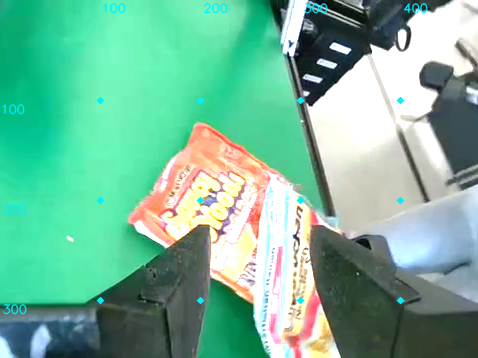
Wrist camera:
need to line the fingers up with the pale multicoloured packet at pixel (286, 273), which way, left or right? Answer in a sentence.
I'm going with right.
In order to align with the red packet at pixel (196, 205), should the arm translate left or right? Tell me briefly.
Hmm, left.
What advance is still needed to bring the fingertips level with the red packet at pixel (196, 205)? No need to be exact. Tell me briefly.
Still 14 centimeters.
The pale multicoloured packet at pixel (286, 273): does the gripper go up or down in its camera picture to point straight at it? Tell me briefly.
Down, in its own frame.
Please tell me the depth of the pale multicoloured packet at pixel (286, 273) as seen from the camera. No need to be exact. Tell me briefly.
Close to 22 centimeters.
